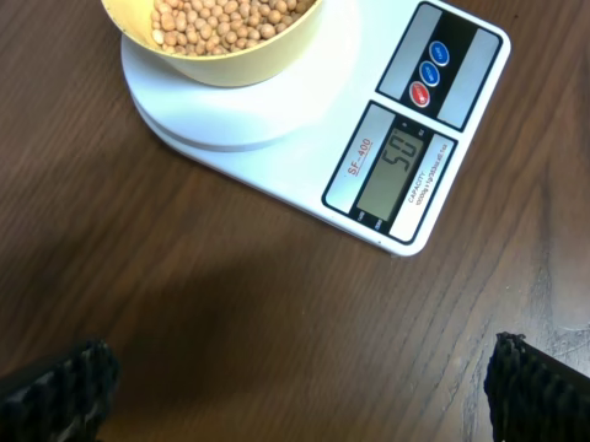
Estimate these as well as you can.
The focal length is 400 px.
> Please state where the display is relative to the camera as three numbers (x, y, z) in centimetres, using axes x forward, y right, z up.
(22.4, 5.3, 3.8)
